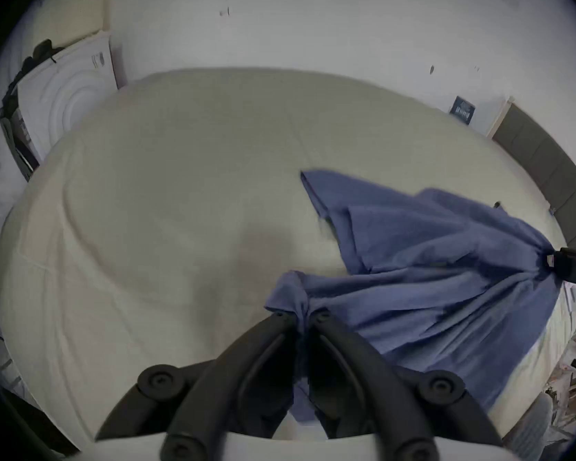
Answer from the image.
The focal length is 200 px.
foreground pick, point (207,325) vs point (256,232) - point (207,325)
